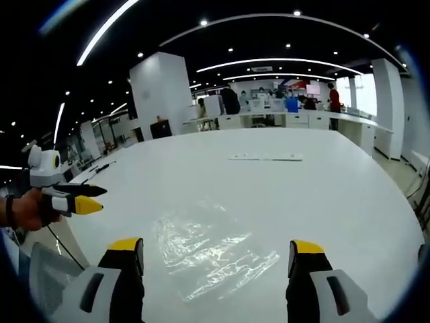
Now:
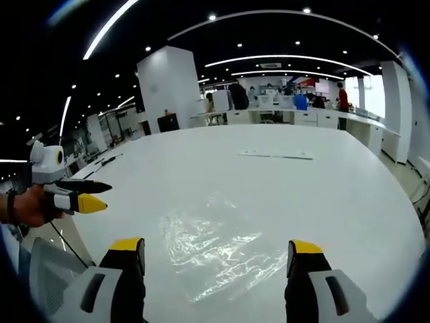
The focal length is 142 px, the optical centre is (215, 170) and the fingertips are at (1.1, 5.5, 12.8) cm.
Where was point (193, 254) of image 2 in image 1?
[185, 255]
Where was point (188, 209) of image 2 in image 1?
[179, 212]
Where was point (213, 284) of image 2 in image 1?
[205, 284]
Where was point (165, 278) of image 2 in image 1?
[159, 280]
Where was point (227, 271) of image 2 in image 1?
[218, 271]
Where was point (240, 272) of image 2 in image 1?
[230, 271]
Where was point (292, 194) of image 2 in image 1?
[282, 196]
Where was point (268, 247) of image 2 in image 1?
[257, 246]
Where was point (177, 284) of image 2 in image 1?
[170, 284]
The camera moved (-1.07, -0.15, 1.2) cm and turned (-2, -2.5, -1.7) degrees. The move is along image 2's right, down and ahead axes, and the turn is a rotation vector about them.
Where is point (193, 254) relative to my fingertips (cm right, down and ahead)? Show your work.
Same point in image 1: (185, 255)
Lens distortion: too large to triangulate
Depth ~ 21.4 cm
Right of the camera ~ -3.8 cm
Down from the camera ~ 14.5 cm
From the fingertips = (right, down, depth) - fingertips = (-3.8, 14.5, 21.4) - (1.1, 5.5, 12.8) = (-4.9, 9.0, 8.6) cm
Is that point where the fingertips would close? no
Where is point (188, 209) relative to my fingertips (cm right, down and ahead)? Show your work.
Same point in image 1: (179, 212)
Lens distortion: small
With the camera's turn undone = (179, 212) rotated by (2, 2.5, 1.7) degrees = (185, 205)
Shift in y = 205 - 209 = -4 px, too small to triangulate
Depth ~ 32.4 cm
Right of the camera ~ -6.6 cm
Down from the camera ~ 9.2 cm
From the fingertips = (right, down, depth) - fingertips = (-6.6, 9.2, 32.4) - (1.1, 5.5, 12.8) = (-7.7, 3.7, 19.6) cm
Is that point where the fingertips would close? no
